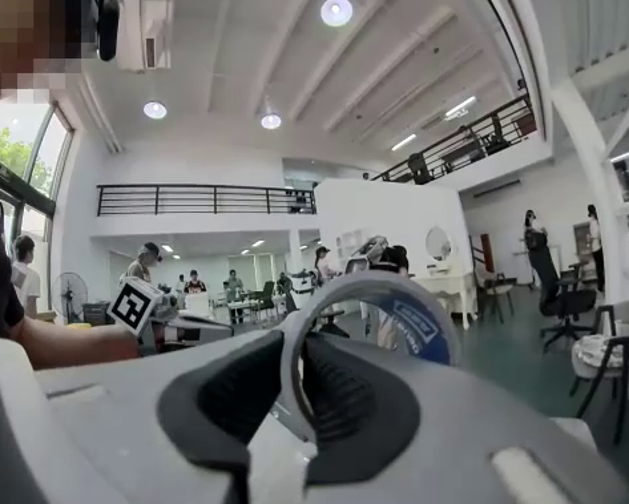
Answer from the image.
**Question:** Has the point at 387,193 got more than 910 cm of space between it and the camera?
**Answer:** No

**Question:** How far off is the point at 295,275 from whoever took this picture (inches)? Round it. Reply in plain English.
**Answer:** The distance from the camera to the point at 295,275 is 202 in.

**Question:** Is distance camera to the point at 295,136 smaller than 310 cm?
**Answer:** No

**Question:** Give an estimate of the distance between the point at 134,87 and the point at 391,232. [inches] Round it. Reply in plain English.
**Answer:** Going straight from the point at 134,87 to the point at 391,232 covers 290 in.

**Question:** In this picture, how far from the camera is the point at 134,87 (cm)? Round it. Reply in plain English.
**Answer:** The depth of the point at 134,87 is 298 cm.

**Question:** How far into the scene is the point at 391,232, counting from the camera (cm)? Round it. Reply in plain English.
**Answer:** The distance from the camera to the point at 391,232 is 402 cm.

